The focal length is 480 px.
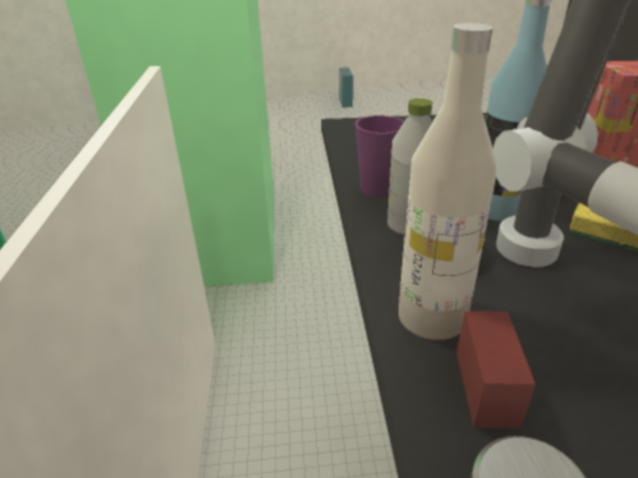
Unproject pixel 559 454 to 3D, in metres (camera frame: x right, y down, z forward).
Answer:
(0.181, 0.161, 0.357)

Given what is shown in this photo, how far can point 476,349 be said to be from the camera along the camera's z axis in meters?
0.415

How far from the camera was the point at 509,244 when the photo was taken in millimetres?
601

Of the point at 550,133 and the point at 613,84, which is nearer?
the point at 550,133

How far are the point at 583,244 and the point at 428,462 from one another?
1.323 ft

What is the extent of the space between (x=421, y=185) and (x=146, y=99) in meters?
0.632

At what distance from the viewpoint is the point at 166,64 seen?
123.4 cm

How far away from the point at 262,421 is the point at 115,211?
0.724 metres

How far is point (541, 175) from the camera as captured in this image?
0.441 m

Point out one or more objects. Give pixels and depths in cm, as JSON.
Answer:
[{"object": "block", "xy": [494, 370], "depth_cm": 39.6}, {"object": "bottle", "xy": [449, 197], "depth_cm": 41.0}, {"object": "cup", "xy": [376, 152], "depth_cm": 70.8}]

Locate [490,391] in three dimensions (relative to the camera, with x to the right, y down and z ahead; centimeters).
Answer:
(14.1, 12.5, 39.1)

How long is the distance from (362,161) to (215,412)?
0.811 metres

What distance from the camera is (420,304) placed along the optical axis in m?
0.488

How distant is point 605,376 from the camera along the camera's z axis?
0.457 meters

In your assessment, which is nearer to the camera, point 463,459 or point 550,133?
point 463,459

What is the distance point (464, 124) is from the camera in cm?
39.1

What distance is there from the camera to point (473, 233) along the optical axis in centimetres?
43.4
